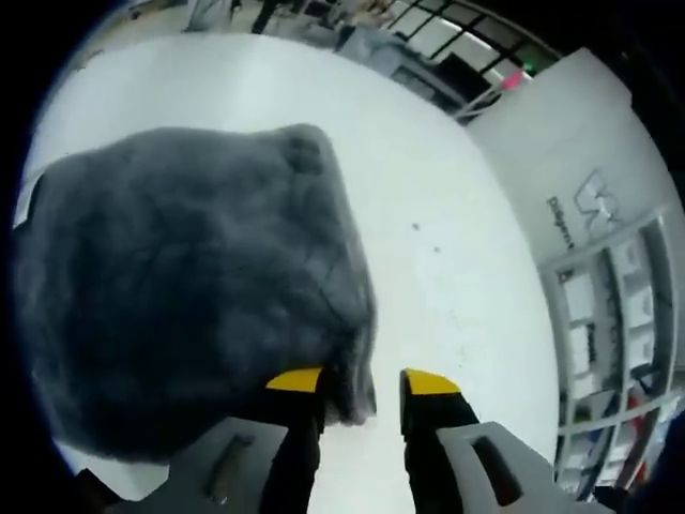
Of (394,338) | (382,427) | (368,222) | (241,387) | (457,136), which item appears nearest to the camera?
(241,387)

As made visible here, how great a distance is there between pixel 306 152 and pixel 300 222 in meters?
0.045

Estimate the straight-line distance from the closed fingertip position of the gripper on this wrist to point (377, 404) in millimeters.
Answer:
40

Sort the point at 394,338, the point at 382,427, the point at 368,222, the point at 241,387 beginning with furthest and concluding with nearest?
the point at 368,222, the point at 394,338, the point at 382,427, the point at 241,387

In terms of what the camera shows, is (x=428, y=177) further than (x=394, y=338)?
Yes

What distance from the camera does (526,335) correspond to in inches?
12.98

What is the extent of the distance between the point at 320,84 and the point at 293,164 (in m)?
0.248

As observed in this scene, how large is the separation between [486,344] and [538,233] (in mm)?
2243

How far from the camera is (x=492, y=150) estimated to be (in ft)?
6.037

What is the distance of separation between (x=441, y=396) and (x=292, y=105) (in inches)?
11.08

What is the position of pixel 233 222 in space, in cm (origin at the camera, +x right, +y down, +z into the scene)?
(-5.7, -2.0, 9.1)

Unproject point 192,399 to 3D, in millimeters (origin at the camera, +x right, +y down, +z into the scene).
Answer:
(-68, 54, 62)

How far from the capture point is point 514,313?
12.55 inches

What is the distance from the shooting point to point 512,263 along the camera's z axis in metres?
0.385

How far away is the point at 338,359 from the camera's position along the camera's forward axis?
0.100 m

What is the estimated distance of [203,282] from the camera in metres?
0.079

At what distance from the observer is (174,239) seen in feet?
0.248

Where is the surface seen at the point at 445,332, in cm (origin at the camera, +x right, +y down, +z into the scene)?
(8.4, 6.2, 19.8)

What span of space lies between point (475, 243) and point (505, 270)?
11.2cm

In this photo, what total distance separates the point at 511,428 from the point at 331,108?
52.5 cm

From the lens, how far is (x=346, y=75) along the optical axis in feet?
1.011

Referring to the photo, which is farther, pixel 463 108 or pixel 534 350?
pixel 463 108

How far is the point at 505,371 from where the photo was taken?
0.813 ft

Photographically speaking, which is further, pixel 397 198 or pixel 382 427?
pixel 397 198

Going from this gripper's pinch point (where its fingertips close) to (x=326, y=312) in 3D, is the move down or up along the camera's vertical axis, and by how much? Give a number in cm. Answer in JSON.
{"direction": "up", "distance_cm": 3.5}

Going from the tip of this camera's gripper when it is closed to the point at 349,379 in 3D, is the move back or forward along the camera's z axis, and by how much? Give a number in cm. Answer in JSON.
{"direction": "back", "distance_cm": 2.9}

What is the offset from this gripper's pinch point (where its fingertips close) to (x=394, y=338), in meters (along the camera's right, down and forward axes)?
(0.016, -0.001, 0.035)
